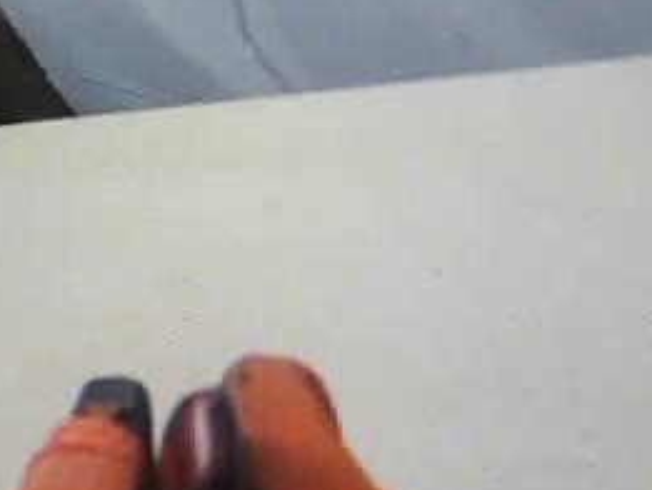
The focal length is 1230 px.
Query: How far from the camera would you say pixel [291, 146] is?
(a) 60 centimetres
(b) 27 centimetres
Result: (a)
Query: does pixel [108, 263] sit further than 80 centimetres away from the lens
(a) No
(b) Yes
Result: (a)
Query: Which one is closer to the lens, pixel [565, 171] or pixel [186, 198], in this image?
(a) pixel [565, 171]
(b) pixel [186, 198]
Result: (a)
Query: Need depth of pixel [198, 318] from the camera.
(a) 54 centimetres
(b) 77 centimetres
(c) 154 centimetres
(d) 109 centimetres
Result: (a)
